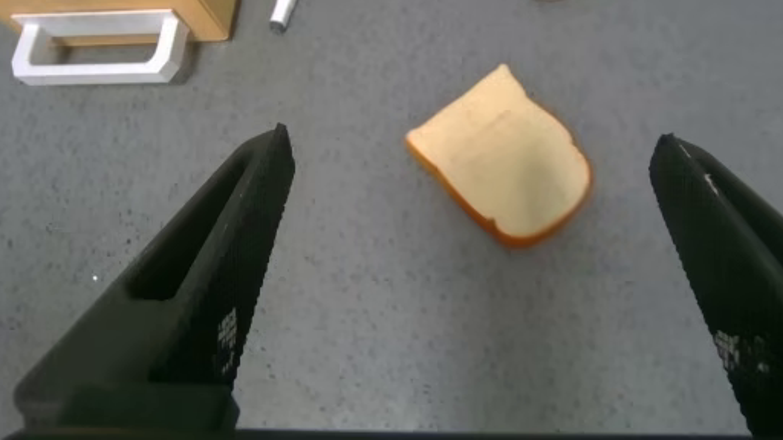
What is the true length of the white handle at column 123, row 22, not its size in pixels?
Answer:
I'd put the white handle at column 123, row 22 at 15.1 cm.
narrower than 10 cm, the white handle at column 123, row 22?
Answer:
yep
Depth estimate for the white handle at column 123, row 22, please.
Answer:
About 43.6 cm from the camera.
